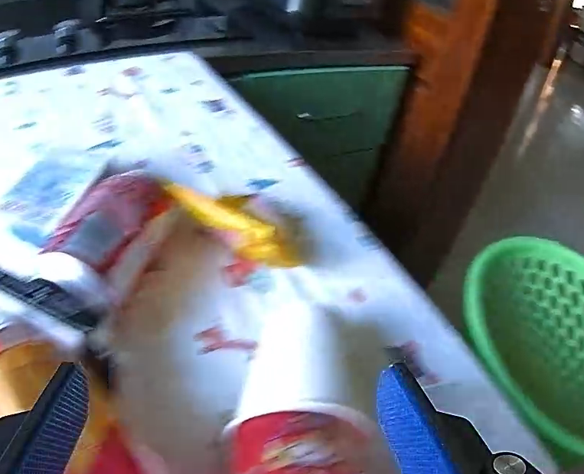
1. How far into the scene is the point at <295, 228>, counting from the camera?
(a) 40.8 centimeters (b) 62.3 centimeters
a
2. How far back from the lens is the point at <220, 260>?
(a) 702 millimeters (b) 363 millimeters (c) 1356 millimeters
b
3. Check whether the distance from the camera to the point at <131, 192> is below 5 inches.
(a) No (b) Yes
a
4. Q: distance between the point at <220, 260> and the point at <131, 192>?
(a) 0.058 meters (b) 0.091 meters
b
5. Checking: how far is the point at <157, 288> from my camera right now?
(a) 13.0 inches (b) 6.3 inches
a
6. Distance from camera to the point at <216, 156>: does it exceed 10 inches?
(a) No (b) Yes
b
